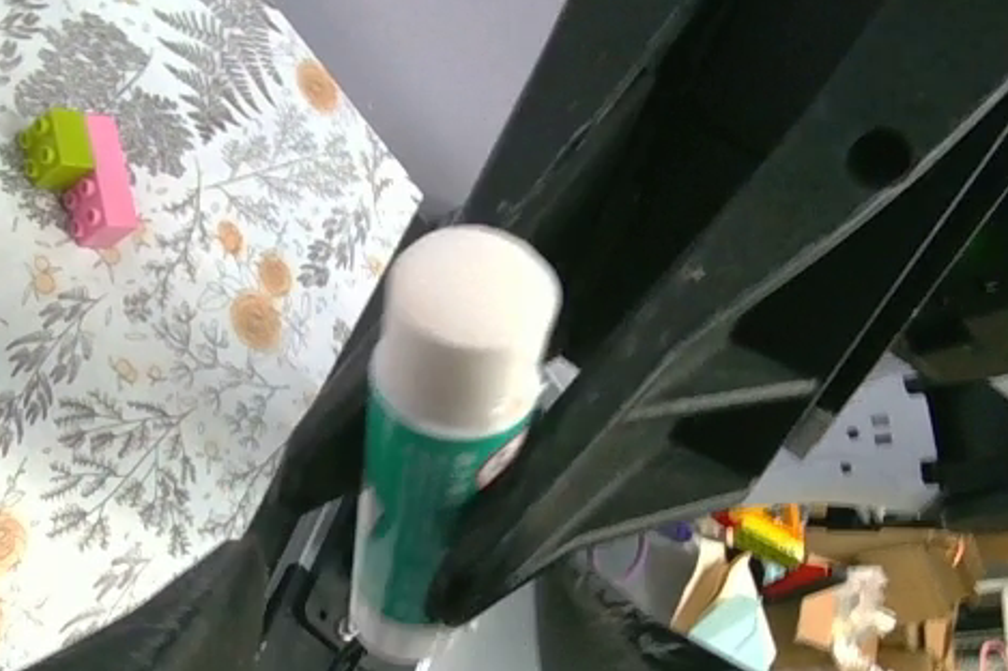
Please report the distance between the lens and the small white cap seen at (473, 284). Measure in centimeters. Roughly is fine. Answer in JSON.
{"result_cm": 10}
